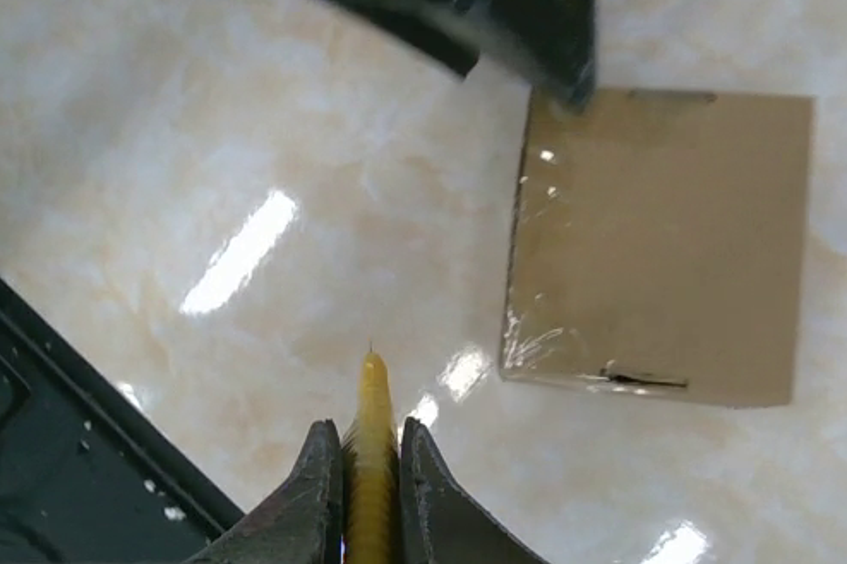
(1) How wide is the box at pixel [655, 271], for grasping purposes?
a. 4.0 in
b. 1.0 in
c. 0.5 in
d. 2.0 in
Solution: a.
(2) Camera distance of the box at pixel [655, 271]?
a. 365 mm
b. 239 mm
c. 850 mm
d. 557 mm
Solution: b.
